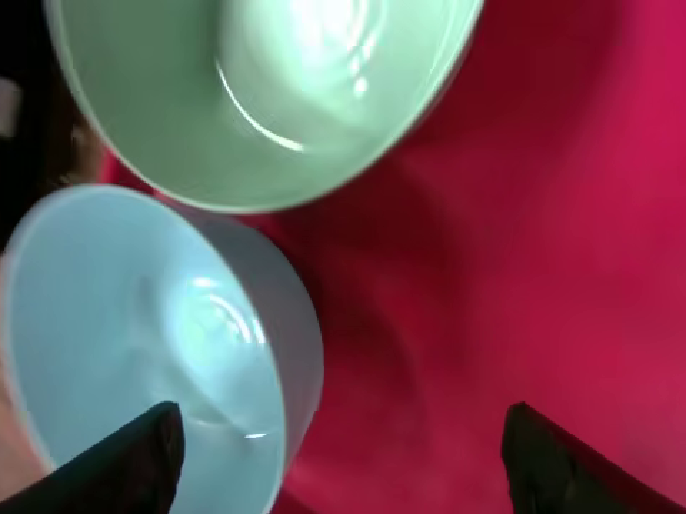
[request] Find the depth of the light blue bowl seen at [135, 343]. Answer in centimeters. Return JSON.
[reply] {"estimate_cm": 18.3}
[request] Could you check which is nearer to the camera, the surface at [313, 104] or the surface at [210, 313]? Return JSON.
[reply] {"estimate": "surface at [313, 104]"}
[request] So how far is the surface at [366, 82] from the light blue bowl seen at [135, 343]? Answer in centimeters. Return JSON.
[reply] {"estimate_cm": 13.2}
[request] How far is the surface at [423, 399] located from the surface at [528, 37]? Answer in centimeters. Return JSON.
[reply] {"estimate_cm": 10.9}
[request] The surface at [112, 52] — depth? Answer in centimeters. Return JSON.
[reply] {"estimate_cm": 13.4}
